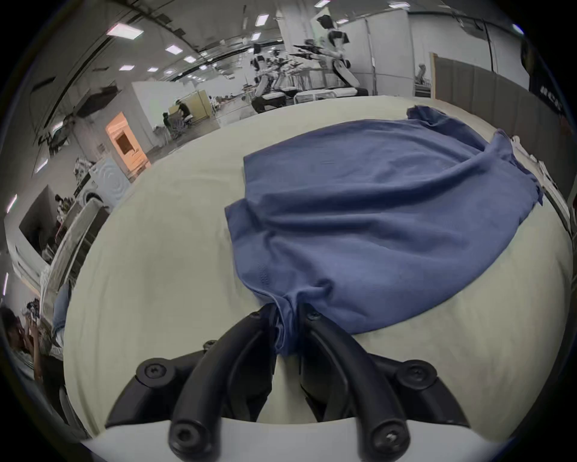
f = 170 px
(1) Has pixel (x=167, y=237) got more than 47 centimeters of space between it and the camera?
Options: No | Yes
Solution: No
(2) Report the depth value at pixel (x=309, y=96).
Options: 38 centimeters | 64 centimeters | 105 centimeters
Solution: 105 centimeters
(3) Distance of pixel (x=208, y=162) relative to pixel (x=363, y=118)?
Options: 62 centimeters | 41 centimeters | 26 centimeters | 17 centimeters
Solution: 41 centimeters
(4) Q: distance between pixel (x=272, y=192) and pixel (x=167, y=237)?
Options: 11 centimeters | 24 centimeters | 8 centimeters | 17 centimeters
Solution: 17 centimeters
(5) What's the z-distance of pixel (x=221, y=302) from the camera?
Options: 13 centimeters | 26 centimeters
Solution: 13 centimeters
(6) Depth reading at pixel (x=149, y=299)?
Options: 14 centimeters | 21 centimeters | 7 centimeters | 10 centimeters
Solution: 14 centimeters
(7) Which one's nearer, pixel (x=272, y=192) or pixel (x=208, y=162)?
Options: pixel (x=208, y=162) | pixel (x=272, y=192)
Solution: pixel (x=272, y=192)
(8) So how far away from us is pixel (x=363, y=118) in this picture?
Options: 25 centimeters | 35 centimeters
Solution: 35 centimeters
